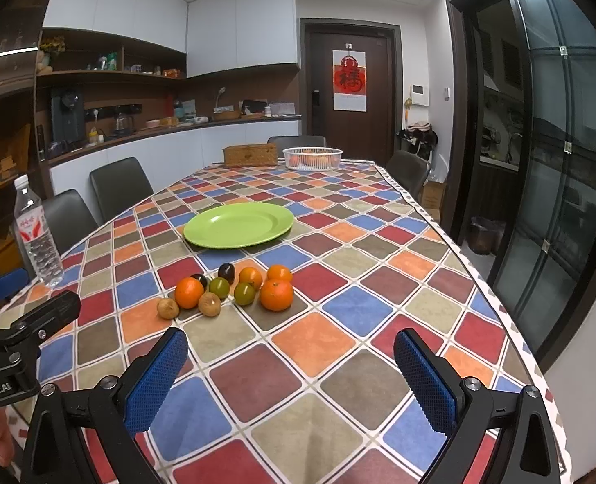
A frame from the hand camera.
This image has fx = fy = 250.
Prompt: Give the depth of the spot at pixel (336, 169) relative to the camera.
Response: about 1.05 metres

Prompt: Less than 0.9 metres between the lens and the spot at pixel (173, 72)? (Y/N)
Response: N

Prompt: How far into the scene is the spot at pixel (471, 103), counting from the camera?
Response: about 1.42 metres

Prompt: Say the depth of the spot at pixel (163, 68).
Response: about 1.77 metres

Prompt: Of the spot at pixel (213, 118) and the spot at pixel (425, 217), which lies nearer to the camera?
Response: the spot at pixel (425, 217)

